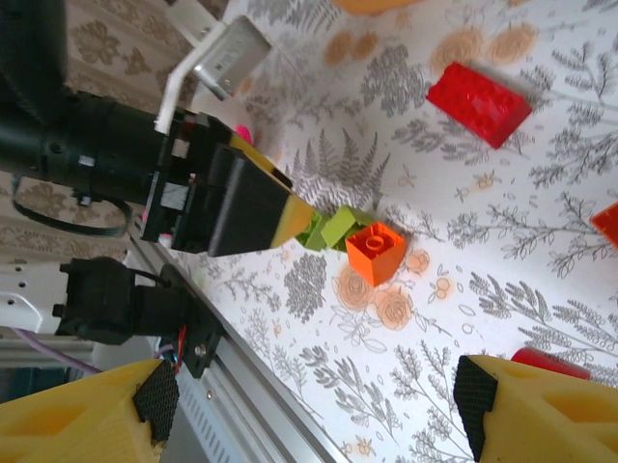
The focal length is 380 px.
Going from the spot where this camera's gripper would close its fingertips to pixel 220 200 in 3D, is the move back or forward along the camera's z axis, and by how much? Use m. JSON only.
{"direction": "forward", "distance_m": 0.113}

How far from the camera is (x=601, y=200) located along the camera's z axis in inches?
7.77

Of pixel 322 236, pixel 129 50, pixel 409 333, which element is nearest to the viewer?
pixel 409 333

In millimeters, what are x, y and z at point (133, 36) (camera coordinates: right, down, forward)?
(-306, -336, 641)

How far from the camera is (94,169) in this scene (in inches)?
7.98

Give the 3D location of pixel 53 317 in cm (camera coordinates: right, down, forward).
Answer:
(-25.6, 8.6, 36.9)

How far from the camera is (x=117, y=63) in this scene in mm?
640

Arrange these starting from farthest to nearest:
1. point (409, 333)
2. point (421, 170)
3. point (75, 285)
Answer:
point (75, 285)
point (421, 170)
point (409, 333)

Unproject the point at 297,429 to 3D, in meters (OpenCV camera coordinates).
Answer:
(-0.012, 0.167, 0.315)

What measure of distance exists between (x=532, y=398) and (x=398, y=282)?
21.1 centimetres

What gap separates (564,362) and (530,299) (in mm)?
35

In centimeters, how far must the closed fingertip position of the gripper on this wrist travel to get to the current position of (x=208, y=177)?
13.9

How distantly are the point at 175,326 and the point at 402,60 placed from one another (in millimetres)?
392

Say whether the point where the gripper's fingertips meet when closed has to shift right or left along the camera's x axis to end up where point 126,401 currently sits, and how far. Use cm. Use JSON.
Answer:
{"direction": "left", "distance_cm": 3.6}

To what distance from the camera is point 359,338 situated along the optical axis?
0.952 feet

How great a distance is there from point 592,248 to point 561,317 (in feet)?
0.131

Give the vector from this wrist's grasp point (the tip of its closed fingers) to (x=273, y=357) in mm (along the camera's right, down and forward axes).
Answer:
(-37, 84, 263)

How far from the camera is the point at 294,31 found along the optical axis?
0.465 meters

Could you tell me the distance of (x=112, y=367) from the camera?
65.1 cm

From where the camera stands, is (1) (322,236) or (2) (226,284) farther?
(2) (226,284)

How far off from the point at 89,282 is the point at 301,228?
28.5 cm

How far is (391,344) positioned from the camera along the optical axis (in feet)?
0.883

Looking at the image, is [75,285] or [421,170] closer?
[421,170]

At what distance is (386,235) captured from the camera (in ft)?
0.930

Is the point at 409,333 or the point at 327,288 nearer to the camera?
the point at 409,333

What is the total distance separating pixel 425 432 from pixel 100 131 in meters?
0.262

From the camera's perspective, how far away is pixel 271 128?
45.1 centimetres
